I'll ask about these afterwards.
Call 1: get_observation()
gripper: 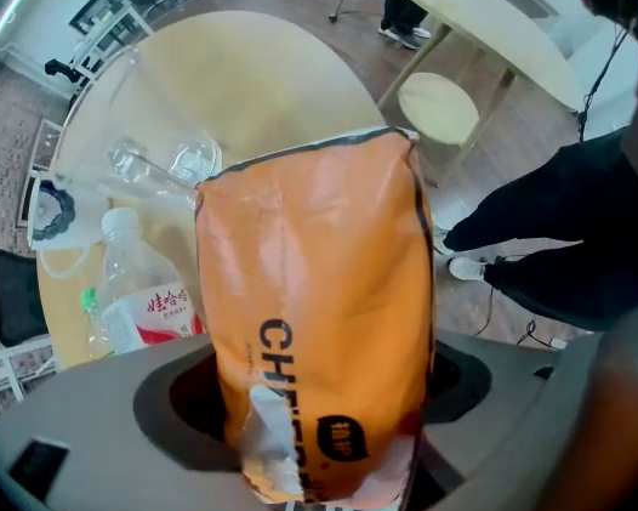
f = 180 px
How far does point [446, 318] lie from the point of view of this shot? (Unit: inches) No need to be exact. 33 inches
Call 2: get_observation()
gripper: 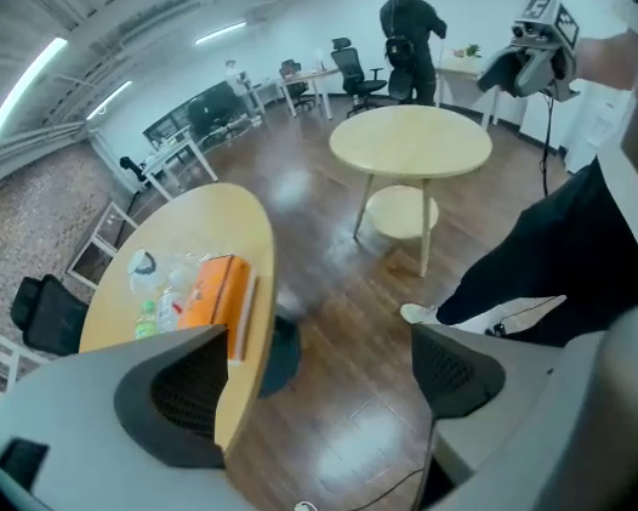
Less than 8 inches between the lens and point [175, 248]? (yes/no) no
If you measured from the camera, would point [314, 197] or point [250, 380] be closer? point [250, 380]
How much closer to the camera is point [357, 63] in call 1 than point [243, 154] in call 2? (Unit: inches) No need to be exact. 74 inches
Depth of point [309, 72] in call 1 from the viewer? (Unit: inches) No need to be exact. 5 inches
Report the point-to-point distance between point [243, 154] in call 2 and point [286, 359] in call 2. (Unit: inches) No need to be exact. 119 inches
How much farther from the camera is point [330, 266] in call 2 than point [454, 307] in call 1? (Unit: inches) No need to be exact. 13 inches
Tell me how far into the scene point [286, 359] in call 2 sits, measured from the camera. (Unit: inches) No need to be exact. 37 inches
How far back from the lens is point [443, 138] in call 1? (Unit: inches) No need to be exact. 21 inches
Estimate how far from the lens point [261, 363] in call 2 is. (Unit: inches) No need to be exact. 11 inches
